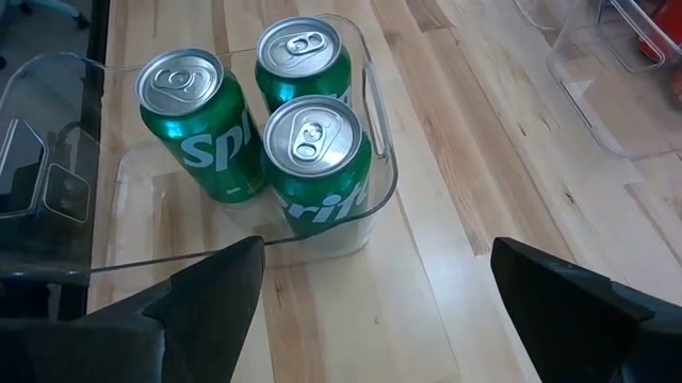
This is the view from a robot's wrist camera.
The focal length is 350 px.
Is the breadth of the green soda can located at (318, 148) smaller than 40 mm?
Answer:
Nope.
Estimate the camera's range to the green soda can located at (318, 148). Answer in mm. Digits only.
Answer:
187
